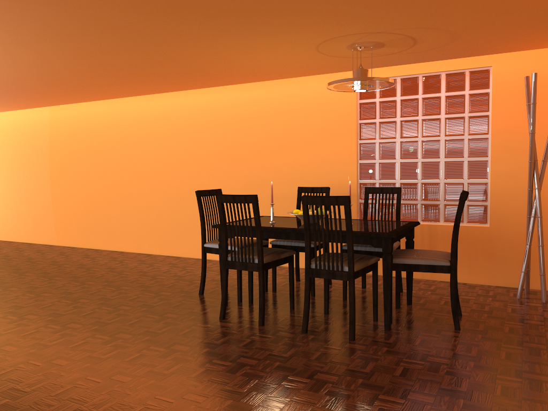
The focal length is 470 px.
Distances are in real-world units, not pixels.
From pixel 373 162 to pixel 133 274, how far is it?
2.41 metres

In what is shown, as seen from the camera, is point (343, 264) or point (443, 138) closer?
point (343, 264)

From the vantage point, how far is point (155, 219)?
538 centimetres

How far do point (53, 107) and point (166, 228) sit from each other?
232 cm

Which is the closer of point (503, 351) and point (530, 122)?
point (503, 351)

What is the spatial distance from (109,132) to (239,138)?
1.82 meters

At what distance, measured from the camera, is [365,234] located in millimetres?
2743

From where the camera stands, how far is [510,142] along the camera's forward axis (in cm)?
363

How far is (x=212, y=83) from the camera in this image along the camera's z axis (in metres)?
4.17

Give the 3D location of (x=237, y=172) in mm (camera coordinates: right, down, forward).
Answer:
(-367, -334, 4819)

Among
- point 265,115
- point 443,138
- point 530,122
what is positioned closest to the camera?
point 530,122

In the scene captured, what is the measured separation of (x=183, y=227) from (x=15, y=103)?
2.27 m

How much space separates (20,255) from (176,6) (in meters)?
4.44

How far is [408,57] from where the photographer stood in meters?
3.32

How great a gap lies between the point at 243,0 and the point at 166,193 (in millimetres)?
3409

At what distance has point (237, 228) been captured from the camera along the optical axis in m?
2.94

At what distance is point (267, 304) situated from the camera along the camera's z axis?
3352 millimetres

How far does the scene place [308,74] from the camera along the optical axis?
3844 mm

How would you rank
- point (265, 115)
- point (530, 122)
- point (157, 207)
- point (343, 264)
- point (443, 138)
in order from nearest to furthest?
point (343, 264), point (530, 122), point (443, 138), point (265, 115), point (157, 207)

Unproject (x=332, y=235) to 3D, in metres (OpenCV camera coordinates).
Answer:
(0.33, 0.17, 2.64)

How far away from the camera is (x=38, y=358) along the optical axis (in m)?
2.44

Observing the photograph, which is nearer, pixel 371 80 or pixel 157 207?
pixel 371 80

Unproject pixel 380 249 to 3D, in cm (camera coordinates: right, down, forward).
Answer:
(73, 30, 325)
